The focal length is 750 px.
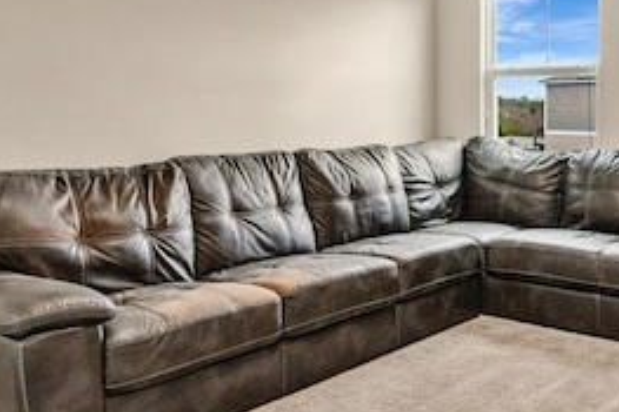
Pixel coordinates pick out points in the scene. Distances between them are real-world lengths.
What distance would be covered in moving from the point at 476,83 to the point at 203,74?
2.05 meters

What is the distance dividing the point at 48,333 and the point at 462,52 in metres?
3.63

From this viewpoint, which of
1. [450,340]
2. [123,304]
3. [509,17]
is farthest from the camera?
[509,17]

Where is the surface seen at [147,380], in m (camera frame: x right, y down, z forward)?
(-0.49, 0.55, 2.75)

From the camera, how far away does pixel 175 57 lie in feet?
13.1

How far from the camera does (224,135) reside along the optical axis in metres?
4.27

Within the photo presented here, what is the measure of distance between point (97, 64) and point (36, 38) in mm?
286

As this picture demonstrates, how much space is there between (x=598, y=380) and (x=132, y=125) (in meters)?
2.46

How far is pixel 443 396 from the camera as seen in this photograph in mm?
3059

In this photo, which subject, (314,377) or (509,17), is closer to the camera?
(314,377)

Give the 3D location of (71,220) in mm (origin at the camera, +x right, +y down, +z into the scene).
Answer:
(-888, 31, 3258)

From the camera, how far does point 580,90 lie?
4.67 m

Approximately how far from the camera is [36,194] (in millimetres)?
3220

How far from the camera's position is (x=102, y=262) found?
10.8 ft

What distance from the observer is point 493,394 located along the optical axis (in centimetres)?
304

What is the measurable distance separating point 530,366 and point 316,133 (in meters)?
2.06

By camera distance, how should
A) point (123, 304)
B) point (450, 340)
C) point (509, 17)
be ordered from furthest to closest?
point (509, 17) > point (450, 340) > point (123, 304)

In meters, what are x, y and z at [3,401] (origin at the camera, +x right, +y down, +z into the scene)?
(-0.87, 0.55, 2.62)

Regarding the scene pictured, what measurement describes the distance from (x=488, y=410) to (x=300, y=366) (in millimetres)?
783

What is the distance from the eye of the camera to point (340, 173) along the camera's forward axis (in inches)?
165

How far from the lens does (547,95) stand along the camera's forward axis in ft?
16.0

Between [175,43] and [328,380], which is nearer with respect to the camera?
[328,380]

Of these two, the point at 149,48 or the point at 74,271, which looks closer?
the point at 74,271
